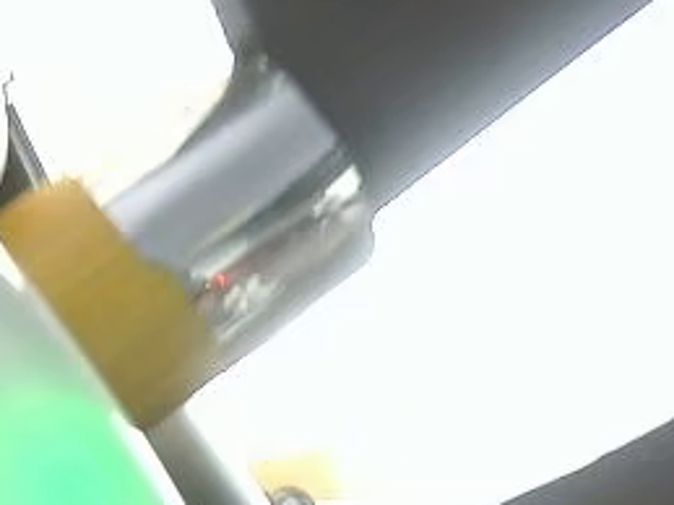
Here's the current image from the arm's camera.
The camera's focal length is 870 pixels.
From this vantage point, how far off is the spot at pixel column 586, row 264, in cm? Roughly is fine. Just the number.

59

From this vantage point, how far off is the spot at pixel column 446, row 277, in cm? Roughly is fine. Just the number.

56

From this vantage point, how far off is the spot at pixel column 516, row 334, in cm? Roughly is fine. Just the number.

61

From this vantage point, how far off is the spot at pixel column 654, row 285, in cm? Roughly is fine. Just the number.

62

